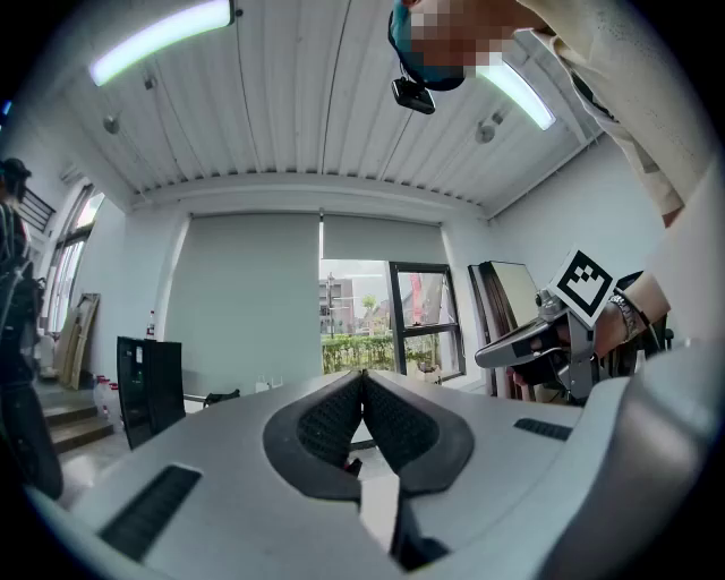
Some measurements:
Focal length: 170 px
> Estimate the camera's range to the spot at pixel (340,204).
2.04 m.
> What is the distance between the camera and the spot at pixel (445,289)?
2.41 m.
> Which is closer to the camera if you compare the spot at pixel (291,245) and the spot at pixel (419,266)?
The spot at pixel (291,245).
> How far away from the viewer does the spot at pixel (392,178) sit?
2.04 m.
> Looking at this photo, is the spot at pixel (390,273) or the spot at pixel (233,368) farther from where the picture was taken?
The spot at pixel (390,273).
